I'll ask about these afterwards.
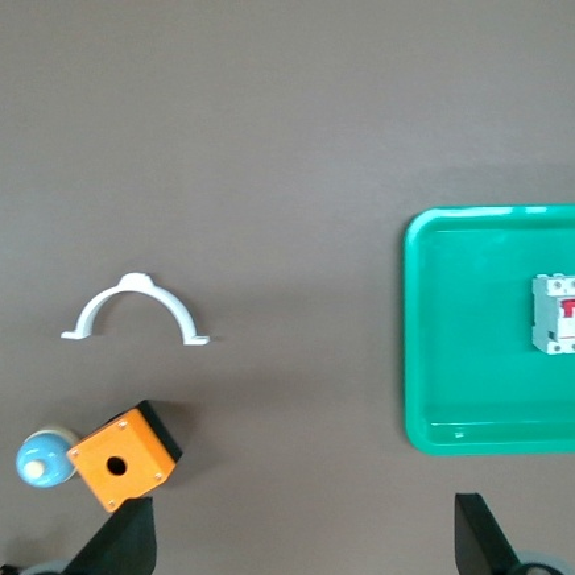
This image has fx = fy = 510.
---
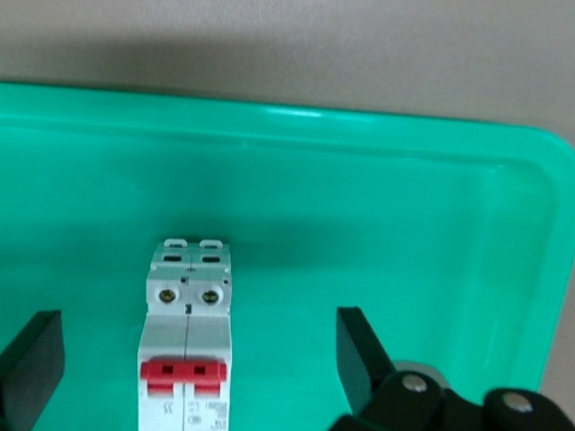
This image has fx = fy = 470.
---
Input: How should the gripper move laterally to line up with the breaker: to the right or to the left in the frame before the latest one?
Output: right
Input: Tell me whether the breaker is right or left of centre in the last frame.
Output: left
